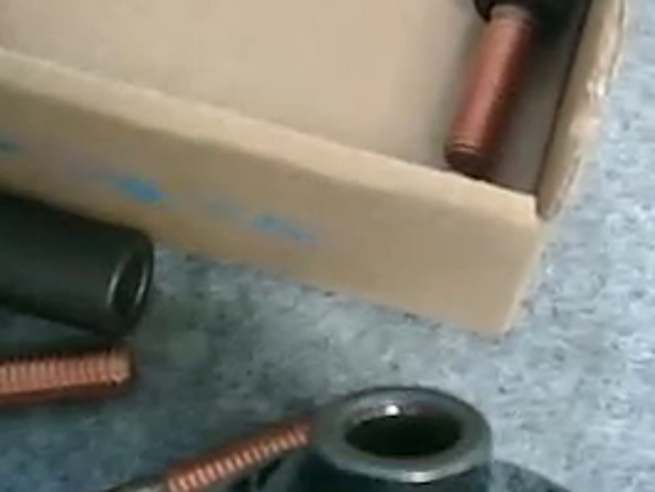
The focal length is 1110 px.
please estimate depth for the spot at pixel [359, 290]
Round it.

Roughly 19 centimeters.

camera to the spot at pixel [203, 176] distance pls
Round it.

Roughly 17 centimeters.

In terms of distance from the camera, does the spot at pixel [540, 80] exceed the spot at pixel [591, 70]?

Yes.

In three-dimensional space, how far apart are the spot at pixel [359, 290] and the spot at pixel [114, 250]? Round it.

Roughly 4 centimeters.

